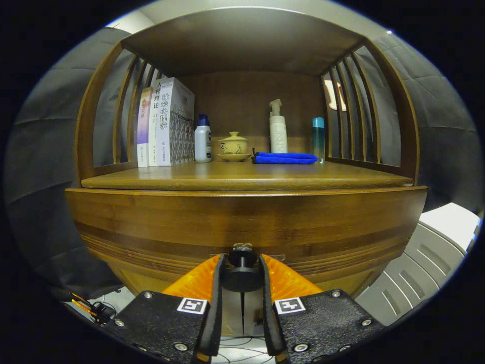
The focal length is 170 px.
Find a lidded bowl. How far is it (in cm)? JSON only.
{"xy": [233, 146], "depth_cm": 37.6}
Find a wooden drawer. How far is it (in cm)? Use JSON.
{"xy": [245, 222], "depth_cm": 15.3}
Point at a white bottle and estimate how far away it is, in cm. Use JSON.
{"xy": [202, 141], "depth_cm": 37.2}
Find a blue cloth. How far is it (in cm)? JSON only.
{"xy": [285, 158], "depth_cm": 33.6}
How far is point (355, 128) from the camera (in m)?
0.306
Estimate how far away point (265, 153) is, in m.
0.350
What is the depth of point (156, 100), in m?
0.300
